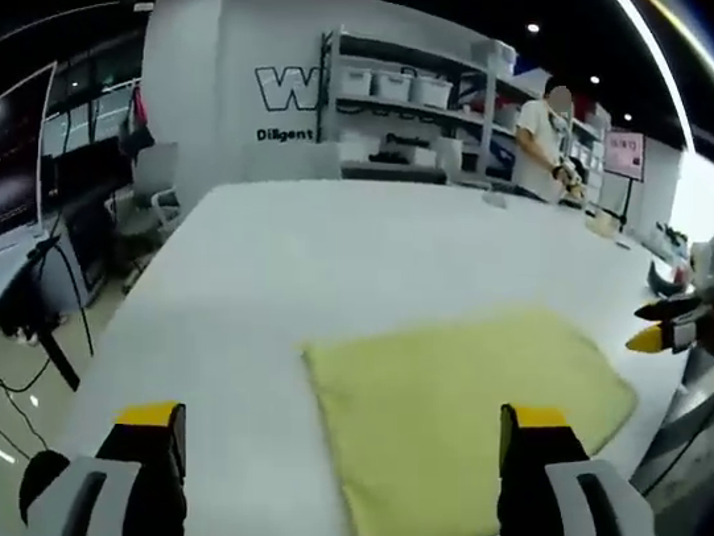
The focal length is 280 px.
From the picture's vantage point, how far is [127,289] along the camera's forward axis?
1515 millimetres

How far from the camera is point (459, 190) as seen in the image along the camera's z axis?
1.198m

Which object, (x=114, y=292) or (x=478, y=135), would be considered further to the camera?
(x=478, y=135)

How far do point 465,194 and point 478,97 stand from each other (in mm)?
2320

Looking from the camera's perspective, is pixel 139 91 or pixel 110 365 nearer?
pixel 110 365

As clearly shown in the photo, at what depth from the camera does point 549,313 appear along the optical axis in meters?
0.352

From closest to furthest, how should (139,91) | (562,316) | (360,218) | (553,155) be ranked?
(562,316) < (360,218) < (553,155) < (139,91)

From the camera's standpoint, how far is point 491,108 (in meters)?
2.160

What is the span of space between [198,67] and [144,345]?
2.535 meters

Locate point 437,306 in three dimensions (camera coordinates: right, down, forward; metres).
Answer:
(0.105, 0.049, 0.352)

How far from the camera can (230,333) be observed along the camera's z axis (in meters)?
0.275

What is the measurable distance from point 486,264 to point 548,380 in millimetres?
283

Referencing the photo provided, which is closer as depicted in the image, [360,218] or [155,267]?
[155,267]

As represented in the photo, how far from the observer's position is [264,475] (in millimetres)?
146

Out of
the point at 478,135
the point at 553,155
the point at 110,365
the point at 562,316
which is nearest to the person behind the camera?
the point at 110,365

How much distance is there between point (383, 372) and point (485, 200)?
1.050m

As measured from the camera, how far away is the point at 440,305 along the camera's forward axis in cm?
35.4

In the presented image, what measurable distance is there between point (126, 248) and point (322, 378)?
7.821 feet

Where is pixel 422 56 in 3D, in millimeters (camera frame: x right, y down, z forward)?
(644, -1982, 2008)

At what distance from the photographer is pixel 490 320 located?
33.1cm

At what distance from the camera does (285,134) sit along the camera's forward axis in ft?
7.855

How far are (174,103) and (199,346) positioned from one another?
2499mm

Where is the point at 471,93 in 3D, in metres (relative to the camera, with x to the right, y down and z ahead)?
(1.390, -2.095, 2.660)
